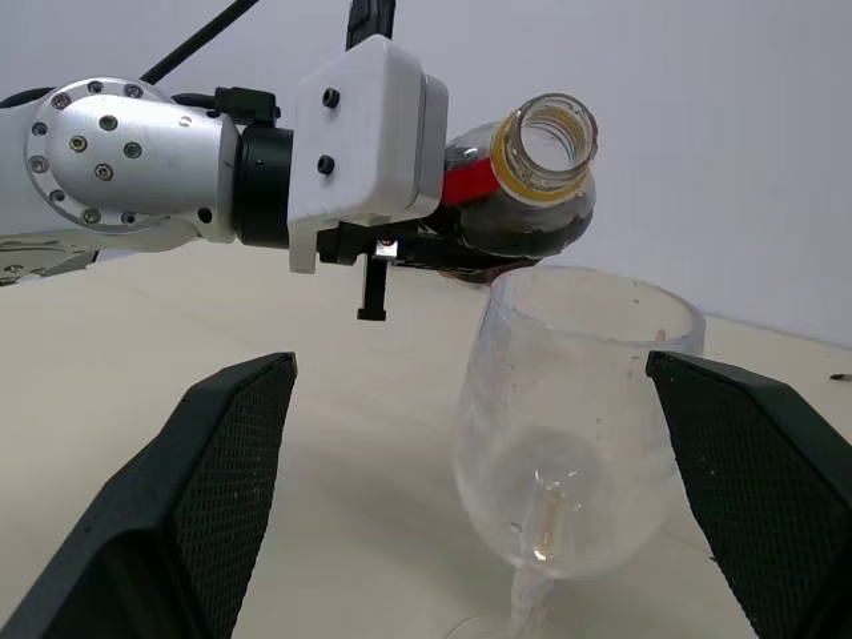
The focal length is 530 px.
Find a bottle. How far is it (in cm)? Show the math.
Location: (519, 183)
Endpoints: (497, 254), (545, 95)
Size in the image = √((545 - 497)² + (254 - 95)²) = 166 px
Physical size ≈ 5.8 cm
Distance = focal length × physical size / size in the image = 530 × 5.8 / 166 = 18.5 cm
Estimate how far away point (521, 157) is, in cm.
16.5
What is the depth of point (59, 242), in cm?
19.8
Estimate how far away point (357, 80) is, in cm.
14.9
